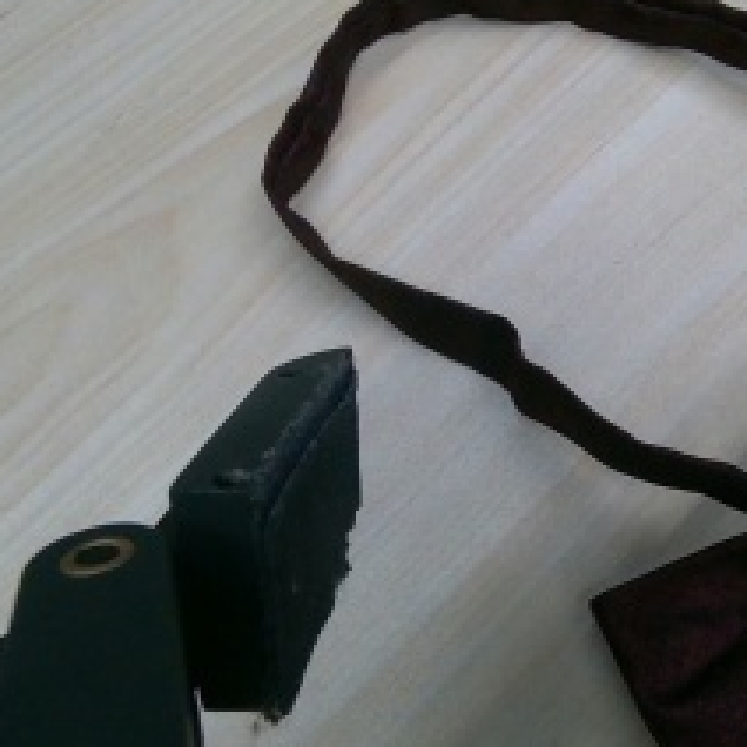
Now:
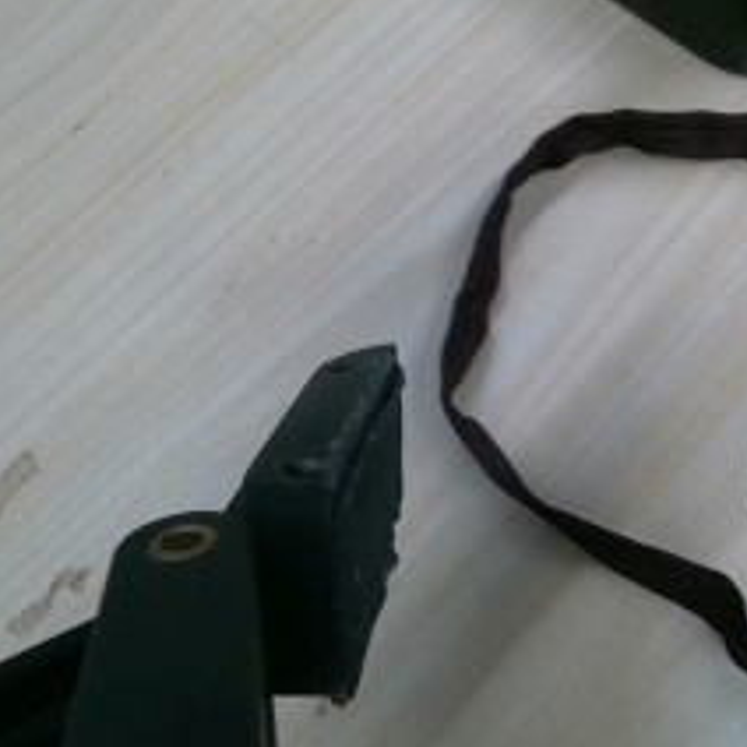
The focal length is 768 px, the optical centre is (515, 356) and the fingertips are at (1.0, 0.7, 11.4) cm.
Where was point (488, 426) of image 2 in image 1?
[318, 227]
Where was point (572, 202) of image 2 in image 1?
[413, 57]
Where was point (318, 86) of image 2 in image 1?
out of view
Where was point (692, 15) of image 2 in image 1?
out of view
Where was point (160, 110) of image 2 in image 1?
[72, 2]
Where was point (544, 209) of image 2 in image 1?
[388, 63]
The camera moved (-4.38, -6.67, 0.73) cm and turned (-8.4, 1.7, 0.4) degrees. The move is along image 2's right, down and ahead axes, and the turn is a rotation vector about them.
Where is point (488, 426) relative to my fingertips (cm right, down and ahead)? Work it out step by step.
In image 1: (318, 227)
Lens distortion: small
Corrected for the turn = (318, 227) rotated by (8.4, -1.7, -0.4) degrees = (284, 107)
Parallax in y = 107 − 426 = -319 px
Pixels from centre = 107 − 356 = -249 px
Depth = (focal length × move down − pixels from centre × move ahead) ÷ parallax = (768 × (-6.67) − (-249) × 0.73) ÷ (-319) = (-5122.56 − (-181.77)) ÷ (-319) = -4940.79 ÷ (-319) = 15.5 cm
Right of the camera = (x − centre x) × depth ÷ focal length = (488 − 515) × 15.5 ÷ 768 = -0.5 cm
Down from the camera = (y − centre y) × depth ÷ focal length = (426 − 356) × 15.5 ÷ 768 = 1.4 cm
Offset = (right, down, depth) − fingertips = (-0.5, 1.4, 15.5) − (1.0, 0.7, 11.4) = (-1.5, 0.7, 4.1) cm
Between the fingers? no
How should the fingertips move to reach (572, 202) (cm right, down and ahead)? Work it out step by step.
In image 1: (413, 57)
Lens distortion: small
Corrected for the turn = (413, 57) rotated by (8.4, -1.7, -0.4) degrees = (379, -82)
Parallax in y = -82 − 202 = -284 px
Pixels from centre = -82 − 356 = -438 px
Depth = (focal length × move down − pixels from centre × move ahead) ÷ parallax = (768 × (-6.67) − (-438) × 0.73) ÷ (-284) = (-5122.56 − (-319.74)) ÷ (-284) = -4802.82 ÷ (-284) = 16.9 cm
Right of the camera = (x − centre x) × depth ÷ focal length = (572 − 515) × 16.9 ÷ 768 = 1.3 cm
Down from the camera = (y − centre y) × depth ÷ focal length = (202 − 356) × 16.9 ÷ 768 = -3.4 cm
Offset = (right, down, depth) − fingertips = (1.3, -3.4, 16.9) − (1.0, 0.7, 11.4) = (0.3, -4.1, 5.5) cm
Between the fingers? no
